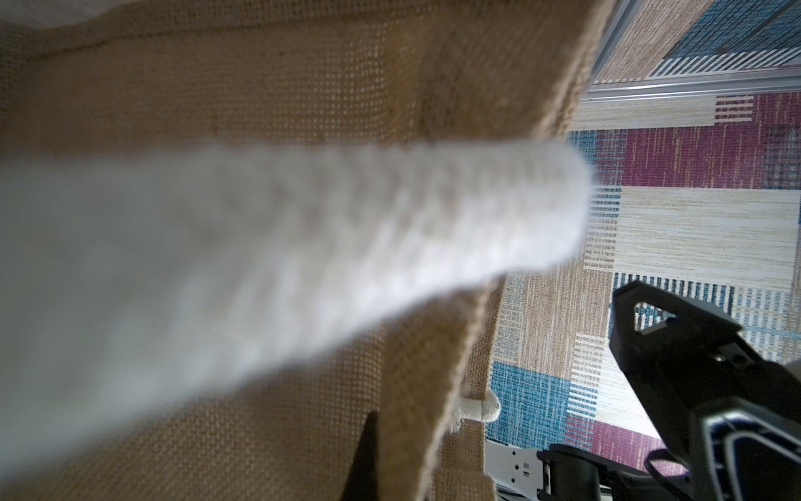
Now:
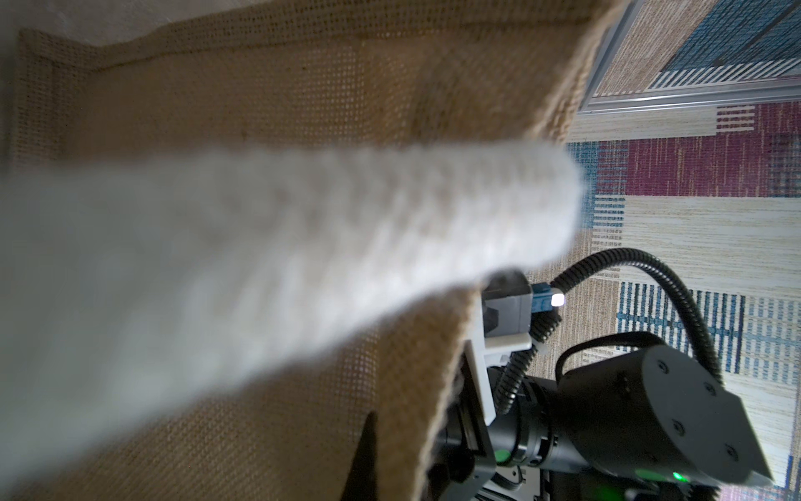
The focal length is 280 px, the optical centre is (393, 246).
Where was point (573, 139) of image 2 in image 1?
[572, 128]
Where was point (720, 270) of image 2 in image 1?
[712, 261]
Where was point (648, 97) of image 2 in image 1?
[649, 85]
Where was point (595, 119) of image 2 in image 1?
[594, 107]
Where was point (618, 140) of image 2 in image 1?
[616, 129]
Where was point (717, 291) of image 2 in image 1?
[707, 282]
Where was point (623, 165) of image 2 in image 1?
[621, 155]
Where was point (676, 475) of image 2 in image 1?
out of view
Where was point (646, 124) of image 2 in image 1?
[645, 113]
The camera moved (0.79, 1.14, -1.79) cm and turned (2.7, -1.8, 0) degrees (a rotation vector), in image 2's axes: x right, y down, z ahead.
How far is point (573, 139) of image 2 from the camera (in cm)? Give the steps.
In image 1: (572, 128)
Lens distortion: small
Corrected for the turn = (572, 128) rotated by (-2.7, 1.8, 0) degrees = (581, 141)
Disparity in x = 581 - 573 = 8 px, too small to triangulate
Depth ~ 76.3 cm
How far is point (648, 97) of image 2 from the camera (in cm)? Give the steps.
In image 1: (649, 85)
Lens distortion: small, but non-square pixels can throw off triangulation
Depth ~ 65.8 cm
